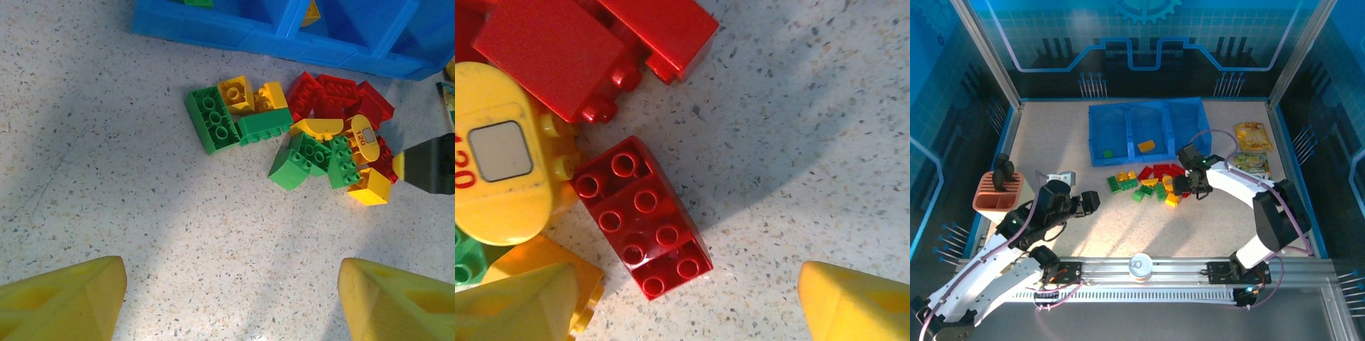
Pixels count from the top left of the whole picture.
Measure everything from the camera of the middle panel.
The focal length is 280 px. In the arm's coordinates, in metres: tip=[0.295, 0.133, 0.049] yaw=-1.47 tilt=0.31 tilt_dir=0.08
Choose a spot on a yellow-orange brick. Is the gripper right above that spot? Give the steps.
Yellow-orange brick: pixel (561, 256)
Going straight down, the gripper lands at: (687, 253)
Gap right in the image: about -0.057 m
Gap up in the image: about -0.008 m
Image right, in the arm's axes = (cos(yaw), sin(yaw)) = (cos(-1.47), sin(-1.47)) = (0.101, -0.995)
Image up, in the arm's axes = (-sin(yaw), cos(yaw)) = (0.995, 0.101)
Move = gap right * image right + gap up * image up = -0.057 * (0.101, -0.995) + (-0.008) * (0.995, 0.101) = (-0.014, 0.056) m
Goal = tip + move = (0.295, 0.133) + (-0.014, 0.056) = (0.281, 0.189) m
Length of the move = sqrt((-0.014)^2 + 0.056^2) = 0.058 m
Lined up (within 0.02 m)? 0.058 >= 0.02, so no
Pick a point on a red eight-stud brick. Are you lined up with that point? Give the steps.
Red eight-stud brick: pixel (641, 216)
Going straight down, the gripper lands at: (687, 253)
Gap right in the image: about -0.018 m
Gap up in the image: about 0.015 m
Image right, in the arm's axes = (cos(yaw), sin(yaw)) = (cos(-1.47), sin(-1.47)) = (0.101, -0.995)
Image up, in the arm's axes = (-sin(yaw), cos(yaw)) = (0.995, 0.101)
Move = gap right * image right + gap up * image up = -0.018 * (0.101, -0.995) + 0.015 * (0.995, 0.101) = (0.013, 0.019) m
Goal = tip + move = (0.295, 0.133) + (0.013, 0.019) = (0.308, 0.152) m
Length of the move = sqrt(0.013^2 + 0.019^2) = 0.023 m
Lined up (within 0.02 m)? 0.023 >= 0.02, so no
